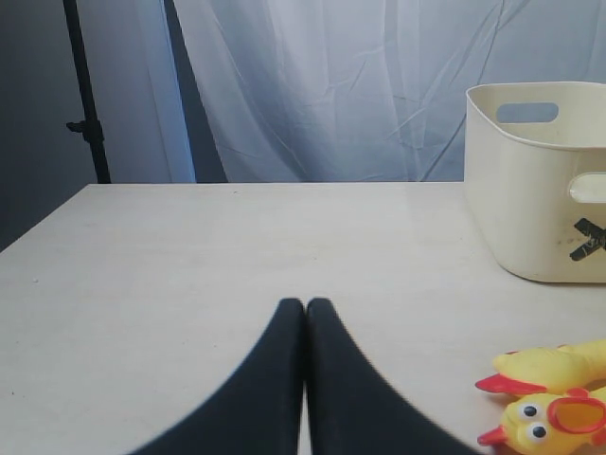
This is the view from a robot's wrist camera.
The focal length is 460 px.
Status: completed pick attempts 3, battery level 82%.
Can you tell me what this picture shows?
A dark pointed gripper reaches over a pale tabletop with a yellow rubber chicken toy and a cream-coloured bin on the right, in front of a hanging translucent sheet.
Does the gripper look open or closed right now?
It looks closed.
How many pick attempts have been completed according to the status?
The status says 3 pick attempts have been completed.
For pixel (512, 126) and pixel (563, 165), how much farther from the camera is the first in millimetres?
224mm
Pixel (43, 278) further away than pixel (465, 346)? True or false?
True
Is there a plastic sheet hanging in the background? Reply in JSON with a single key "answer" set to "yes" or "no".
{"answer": "yes"}
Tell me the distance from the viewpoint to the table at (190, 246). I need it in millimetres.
554mm
